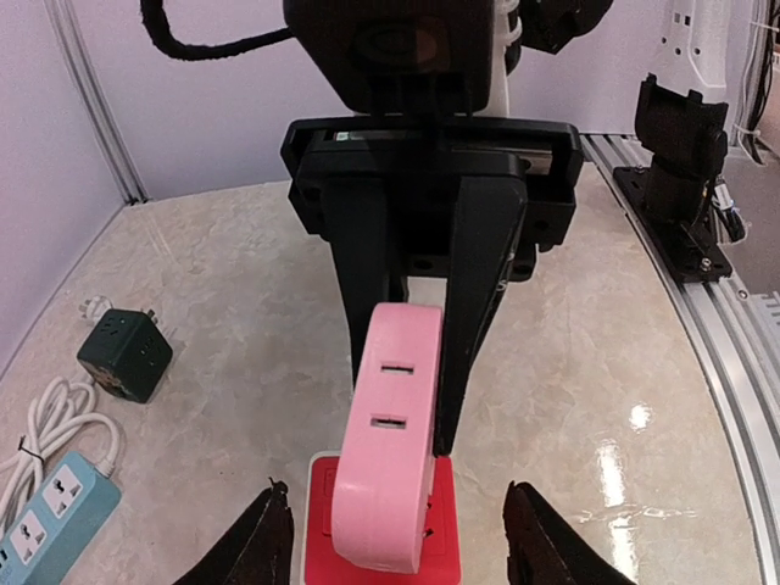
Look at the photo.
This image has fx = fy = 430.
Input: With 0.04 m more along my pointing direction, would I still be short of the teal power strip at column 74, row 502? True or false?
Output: true
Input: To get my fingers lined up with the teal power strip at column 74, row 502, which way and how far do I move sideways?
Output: I'd say 222 mm left.
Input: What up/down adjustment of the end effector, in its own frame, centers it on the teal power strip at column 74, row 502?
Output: Move the gripper 141 mm down.
